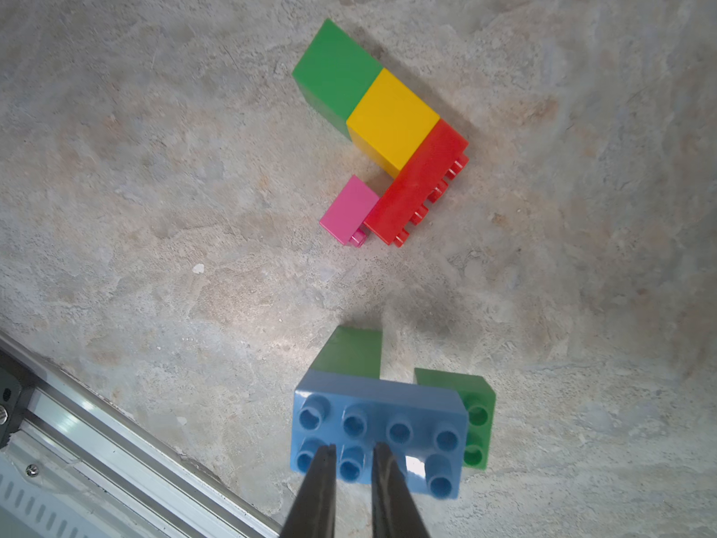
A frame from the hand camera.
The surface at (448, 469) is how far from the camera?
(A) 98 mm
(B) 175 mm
A
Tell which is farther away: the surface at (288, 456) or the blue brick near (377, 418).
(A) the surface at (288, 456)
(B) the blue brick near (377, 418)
A
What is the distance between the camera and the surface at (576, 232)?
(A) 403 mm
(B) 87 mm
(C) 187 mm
C
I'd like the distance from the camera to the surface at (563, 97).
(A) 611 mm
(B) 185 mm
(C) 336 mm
B
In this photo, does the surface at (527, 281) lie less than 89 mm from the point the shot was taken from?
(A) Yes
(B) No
B
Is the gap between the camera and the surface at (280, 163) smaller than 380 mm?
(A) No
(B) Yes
B
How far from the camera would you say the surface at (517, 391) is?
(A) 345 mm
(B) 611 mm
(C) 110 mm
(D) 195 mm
D
